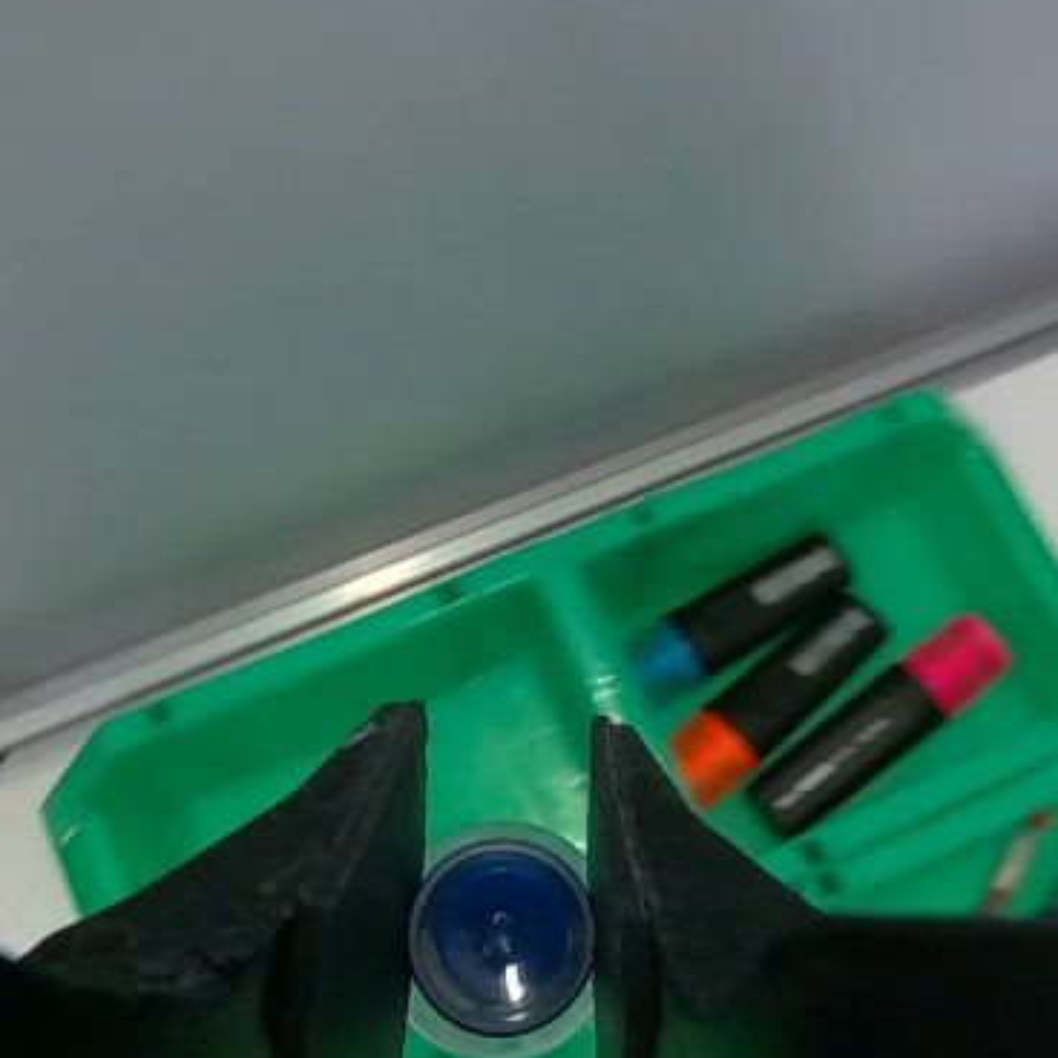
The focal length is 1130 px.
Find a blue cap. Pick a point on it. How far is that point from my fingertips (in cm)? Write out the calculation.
Where the fingertips would meet: pixel (506, 743), depth ≈ 14.9 cm
Blue cap: pixel (504, 935), depth ≈ 13.6 cm
Ahead = object depth - fingertip depth = 13.6 - 14.9 = -1.3 cm
Right of the fingertips ≈ 0.0 cm
Down from the fingertips ≈ 2.2 cm
Straight-line distance = √(ahead² + right² + down²) = √((-1.3)² + 0.0² + 2.2²) = 2.6 cm
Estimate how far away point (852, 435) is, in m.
0.36
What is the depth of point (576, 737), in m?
0.39
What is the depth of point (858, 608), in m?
0.40
